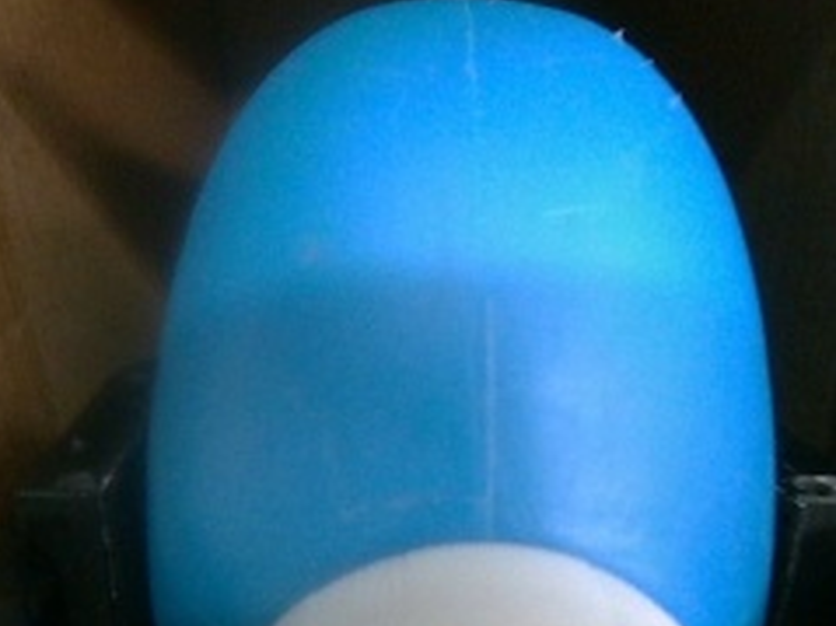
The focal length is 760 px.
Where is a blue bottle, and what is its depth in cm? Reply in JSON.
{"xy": [463, 368], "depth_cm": 6.6}
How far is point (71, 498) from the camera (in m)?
0.08
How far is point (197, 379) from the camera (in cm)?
7.4
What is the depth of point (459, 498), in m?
0.07
